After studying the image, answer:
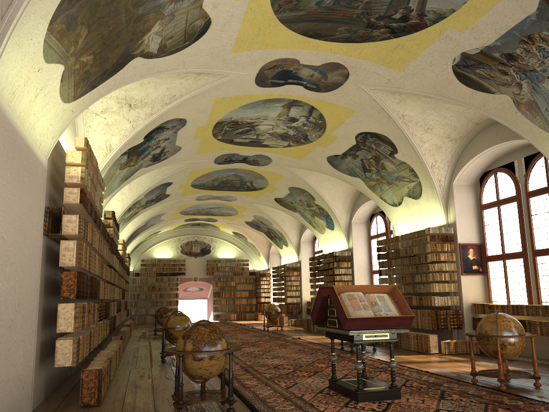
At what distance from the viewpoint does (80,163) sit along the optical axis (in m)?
8.76

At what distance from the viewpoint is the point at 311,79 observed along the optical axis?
41.6 feet

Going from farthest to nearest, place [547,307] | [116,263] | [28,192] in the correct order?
[116,263] → [547,307] → [28,192]

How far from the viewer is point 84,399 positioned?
8.08 meters

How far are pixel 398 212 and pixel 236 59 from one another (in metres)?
9.46

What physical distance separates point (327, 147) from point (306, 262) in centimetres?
1395

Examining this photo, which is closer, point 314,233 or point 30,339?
point 30,339

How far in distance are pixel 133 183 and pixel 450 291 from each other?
12.8m

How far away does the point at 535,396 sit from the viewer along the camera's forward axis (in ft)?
27.1

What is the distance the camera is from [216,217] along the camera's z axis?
111 feet

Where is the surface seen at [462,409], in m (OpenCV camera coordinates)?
(2.89, 2.98, 7.31)

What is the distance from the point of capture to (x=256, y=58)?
36.8 feet

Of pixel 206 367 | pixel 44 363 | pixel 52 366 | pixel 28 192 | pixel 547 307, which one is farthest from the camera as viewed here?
pixel 547 307

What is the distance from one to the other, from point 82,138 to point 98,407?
4.77 m

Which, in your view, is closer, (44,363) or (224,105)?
(44,363)

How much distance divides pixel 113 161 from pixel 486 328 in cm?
1003

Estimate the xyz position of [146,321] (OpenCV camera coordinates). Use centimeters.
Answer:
(-948, 786, 3525)

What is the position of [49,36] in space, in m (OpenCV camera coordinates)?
(-2.86, -2.27, 6.03)

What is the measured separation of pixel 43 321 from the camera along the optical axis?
8.58 metres

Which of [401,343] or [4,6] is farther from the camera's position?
[401,343]

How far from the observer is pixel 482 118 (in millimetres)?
13456

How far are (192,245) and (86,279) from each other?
2956 cm

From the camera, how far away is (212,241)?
38.8 m
